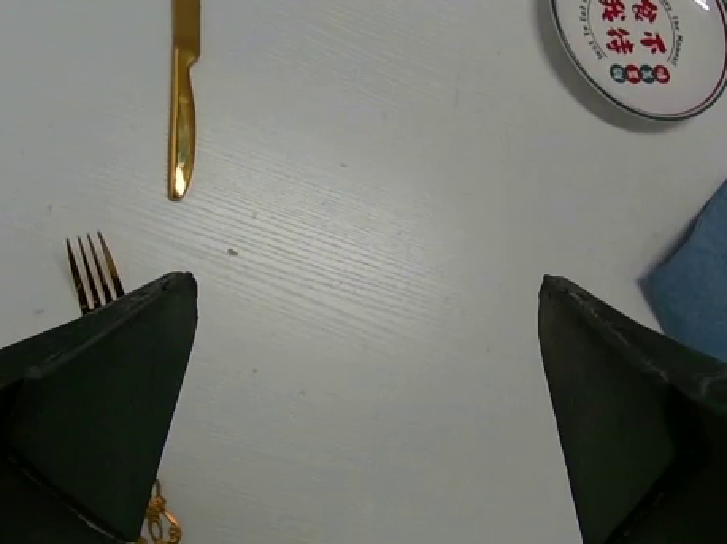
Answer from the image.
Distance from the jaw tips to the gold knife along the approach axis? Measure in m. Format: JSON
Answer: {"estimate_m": 0.268}
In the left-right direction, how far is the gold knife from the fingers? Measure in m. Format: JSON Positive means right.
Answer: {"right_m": -0.137}
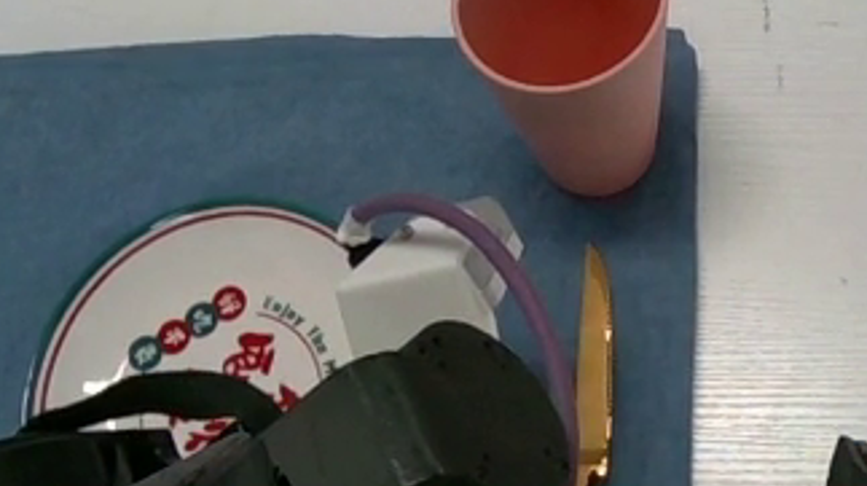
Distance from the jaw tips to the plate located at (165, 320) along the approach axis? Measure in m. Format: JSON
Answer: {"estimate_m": 0.265}
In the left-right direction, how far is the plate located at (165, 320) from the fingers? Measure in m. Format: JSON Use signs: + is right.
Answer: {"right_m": -0.213}
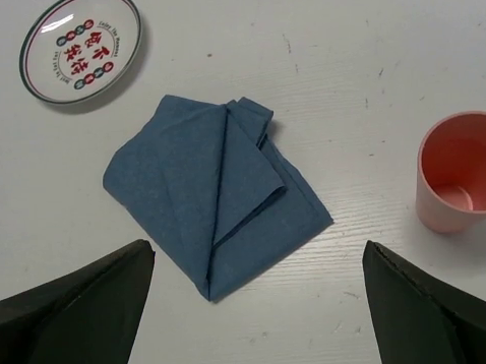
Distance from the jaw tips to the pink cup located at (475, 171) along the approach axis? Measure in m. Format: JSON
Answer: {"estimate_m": 0.192}
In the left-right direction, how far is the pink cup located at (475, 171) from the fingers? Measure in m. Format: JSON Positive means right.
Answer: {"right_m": 0.202}
